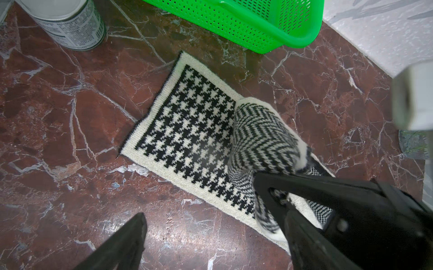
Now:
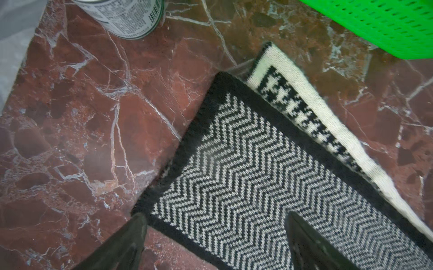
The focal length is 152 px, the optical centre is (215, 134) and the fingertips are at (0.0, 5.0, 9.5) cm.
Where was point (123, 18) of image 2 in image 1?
[77, 33]
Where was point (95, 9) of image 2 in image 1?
[56, 26]
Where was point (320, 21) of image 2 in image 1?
[212, 36]
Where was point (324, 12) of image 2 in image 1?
[212, 31]
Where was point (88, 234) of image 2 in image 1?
[52, 222]
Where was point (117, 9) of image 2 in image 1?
[74, 26]
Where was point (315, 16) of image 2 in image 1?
[209, 33]
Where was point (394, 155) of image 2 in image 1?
[275, 108]
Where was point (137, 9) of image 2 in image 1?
[87, 28]
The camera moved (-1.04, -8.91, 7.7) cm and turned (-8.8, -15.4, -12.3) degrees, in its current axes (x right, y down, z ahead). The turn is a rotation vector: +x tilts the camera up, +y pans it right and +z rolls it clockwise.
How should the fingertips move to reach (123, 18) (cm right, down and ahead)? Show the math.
Match in image 1: (77, 33)
Lens distortion: small
Corrected for the turn = (77, 33) rotated by (8.8, 15.4, 12.3) degrees = (150, -6)
Shift in x = 150 - 123 = 27 px
Pixels from centre = 150 - 215 = -65 px
Depth = (focal length * move right - pixels from centre * move ahead) / shift = (152 * (-1.04) - (-65) * 7.7) / 27 = (-158.08 - (-500.5)) / 27 = 342.42 / 27 = 12.7 cm
Right of the camera ~ -7.7 cm
Down from the camera ~ -9.1 cm
From the fingertips = (right, down, depth) - fingertips = (-7.7, -9.1, 12.7) - (0.0, 5.0, 9.5) = (-7.7, -14.1, 3.2) cm
Between the fingers? no
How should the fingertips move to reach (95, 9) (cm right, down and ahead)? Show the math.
Match in image 1: (56, 26)
Lens distortion: small
Corrected for the turn = (56, 26) rotated by (8.8, 15.4, 12.3) degrees = (135, -13)
Shift in x = 135 - 95 = 40 px
Pixels from centre = 135 - 215 = -80 px
Depth = (focal length * move right - pixels from centre * move ahead) / shift = (152 * (-1.04) - (-80) * 7.7) / 40 = (-158.08 - (-616)) / 40 = 457.92 / 40 = 11.4 cm
Right of the camera ~ -9.1 cm
Down from the camera ~ -8.9 cm
From the fingertips = (right, down, depth) - fingertips = (-9.1, -8.9, 11.4) - (0.0, 5.0, 9.5) = (-9.1, -13.9, 1.9) cm
Between the fingers? no
